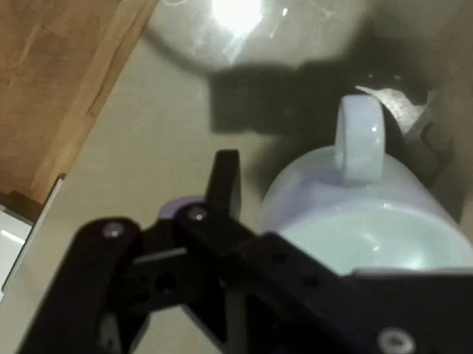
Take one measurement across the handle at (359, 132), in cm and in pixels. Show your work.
True size ≈ 3.0 cm
Opposite edges: (359, 94), (359, 181)
Apparent size = 181 - 94 = 87 px
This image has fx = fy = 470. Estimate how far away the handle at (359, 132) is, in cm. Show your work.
Distance from the camera = focal length * true size / apparent size = 470 * 3.0 / 87 = 16.2 cm
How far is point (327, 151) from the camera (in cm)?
20.9
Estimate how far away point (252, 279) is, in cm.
8.9
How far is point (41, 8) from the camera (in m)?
1.11
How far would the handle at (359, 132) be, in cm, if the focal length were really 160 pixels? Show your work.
Distance from the camera = focal length * true size / apparent size = 160 * 3.0 / 87 = 5.5 cm
